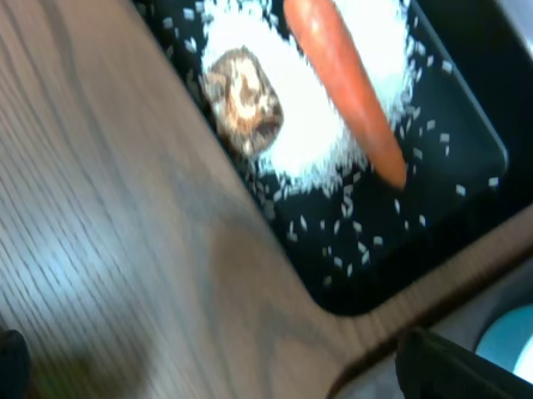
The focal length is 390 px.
[request] teleop check: sideways distance from claw to the black tray at (x=522, y=128)? Answer in centimeters.
[reply] right 19.8 centimetres
[request] Would the tool's pointing direction hit within 5 centimetres of the carrot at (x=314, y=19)? (yes/no)
[reply] no
[request] Checking: how far is the black tray at (x=522, y=128) from my camera right now? Answer in centimeters.
[reply] 24.6 centimetres
[request] Moving forward 30 centimetres along where it's aimed, does the hand stay short of the carrot? (yes/no)
[reply] no
